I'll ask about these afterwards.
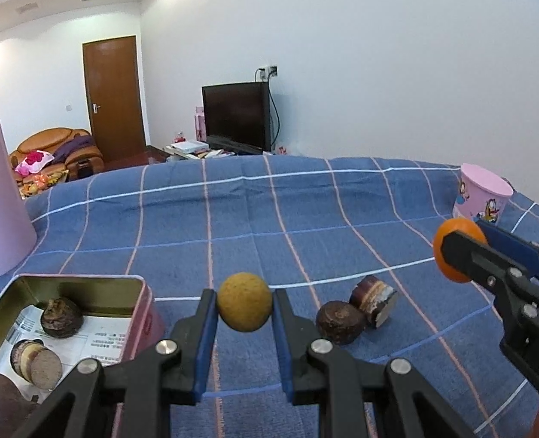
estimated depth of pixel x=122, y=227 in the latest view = 30.4 cm
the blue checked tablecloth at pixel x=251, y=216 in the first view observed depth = 32.8 cm
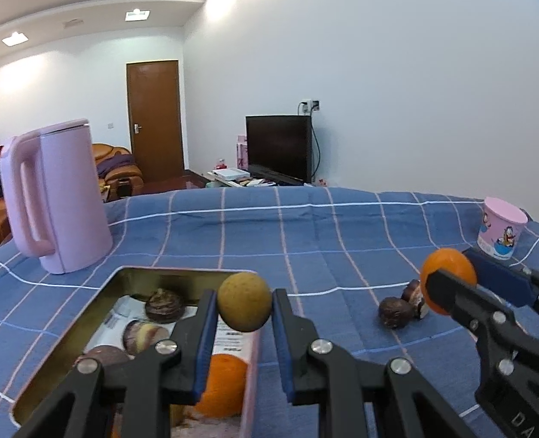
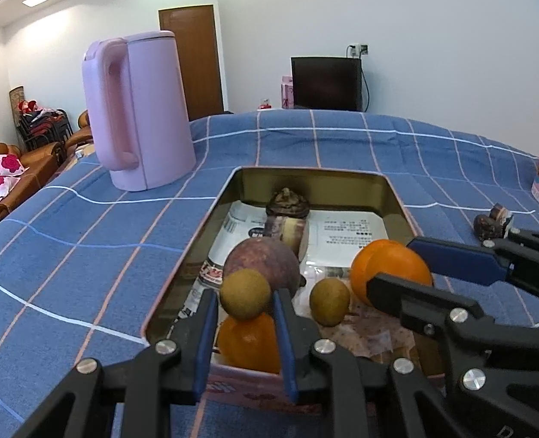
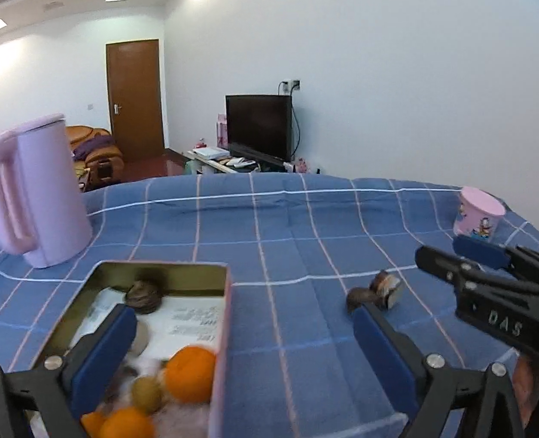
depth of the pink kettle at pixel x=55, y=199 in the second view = 26.4 cm
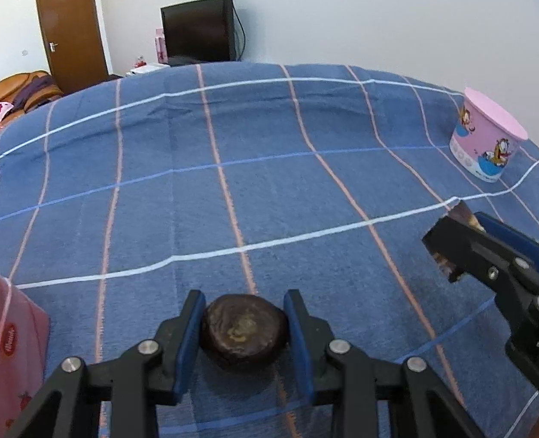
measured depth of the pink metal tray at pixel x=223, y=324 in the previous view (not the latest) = 18.3 cm
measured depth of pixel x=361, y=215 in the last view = 18.2 cm
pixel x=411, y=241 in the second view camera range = 39.5 cm
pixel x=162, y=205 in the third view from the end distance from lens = 28.3 cm
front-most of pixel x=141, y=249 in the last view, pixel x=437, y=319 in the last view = pixel x=437, y=319 in the last view
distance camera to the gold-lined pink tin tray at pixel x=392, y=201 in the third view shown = 21.1 cm
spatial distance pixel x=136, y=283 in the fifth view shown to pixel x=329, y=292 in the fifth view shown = 10.9 cm
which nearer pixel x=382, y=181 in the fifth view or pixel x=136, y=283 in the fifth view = pixel x=136, y=283 in the fifth view
